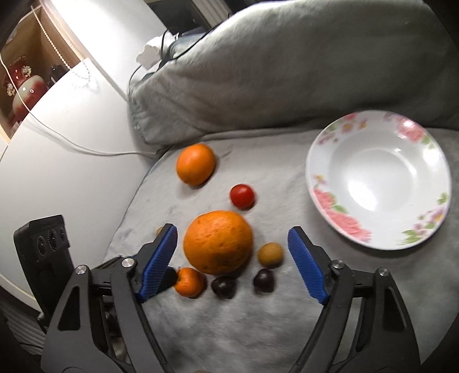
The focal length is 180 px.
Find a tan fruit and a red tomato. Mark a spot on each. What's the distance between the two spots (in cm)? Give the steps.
Tan fruit: pixel (270, 254), depth: about 15.5 cm
Red tomato: pixel (242, 195), depth: about 21.4 cm
Difference in the image plane: about 5.7 cm
Depth difference = 21.4 - 15.5 = 5.9 cm
Straight-line distance = sqrt(difference in the image plane^2 + depth difference^2) = sqrt(5.7^2 + 5.9^2) = 8.2 cm
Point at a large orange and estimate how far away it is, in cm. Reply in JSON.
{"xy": [217, 242], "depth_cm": 14.7}
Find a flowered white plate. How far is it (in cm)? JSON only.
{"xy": [373, 177], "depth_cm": 15.0}
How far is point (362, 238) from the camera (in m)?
0.11
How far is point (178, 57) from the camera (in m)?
0.23
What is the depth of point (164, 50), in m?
0.25
